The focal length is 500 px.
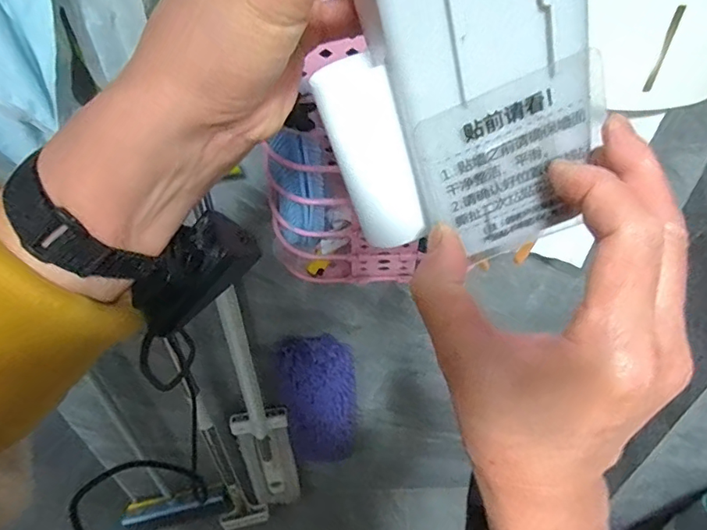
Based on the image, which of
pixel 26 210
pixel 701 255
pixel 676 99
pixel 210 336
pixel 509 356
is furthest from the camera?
pixel 210 336

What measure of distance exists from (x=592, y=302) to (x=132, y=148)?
165mm

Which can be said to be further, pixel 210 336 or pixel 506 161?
pixel 210 336

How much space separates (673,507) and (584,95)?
1113 millimetres

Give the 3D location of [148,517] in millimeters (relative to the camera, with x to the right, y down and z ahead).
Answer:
(-526, 650, 1276)

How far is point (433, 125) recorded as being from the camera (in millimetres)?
179

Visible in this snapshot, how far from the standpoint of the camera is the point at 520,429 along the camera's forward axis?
0.583 ft

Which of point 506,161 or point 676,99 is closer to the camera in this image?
point 506,161

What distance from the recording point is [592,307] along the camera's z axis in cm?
15.6

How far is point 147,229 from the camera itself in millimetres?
216

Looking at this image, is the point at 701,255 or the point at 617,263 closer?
the point at 617,263

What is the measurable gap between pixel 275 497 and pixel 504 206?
4.302ft

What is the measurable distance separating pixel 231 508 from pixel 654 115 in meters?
1.317

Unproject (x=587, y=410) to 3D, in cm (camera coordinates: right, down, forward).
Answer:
(7.6, 4.7, 16.1)

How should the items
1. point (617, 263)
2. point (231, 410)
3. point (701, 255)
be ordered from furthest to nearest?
point (231, 410) > point (701, 255) > point (617, 263)

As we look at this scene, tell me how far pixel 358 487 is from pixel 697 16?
131.4 centimetres

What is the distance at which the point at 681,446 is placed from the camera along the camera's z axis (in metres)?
0.809

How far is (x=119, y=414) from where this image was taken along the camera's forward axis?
103.4cm

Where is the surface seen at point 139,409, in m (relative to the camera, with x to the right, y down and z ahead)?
(-0.451, 0.305, 1.045)

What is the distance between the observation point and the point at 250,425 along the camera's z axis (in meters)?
1.058

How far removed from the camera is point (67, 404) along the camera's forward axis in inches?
41.22

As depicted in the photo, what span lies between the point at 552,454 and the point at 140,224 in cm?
18.5

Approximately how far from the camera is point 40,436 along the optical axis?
1.057m
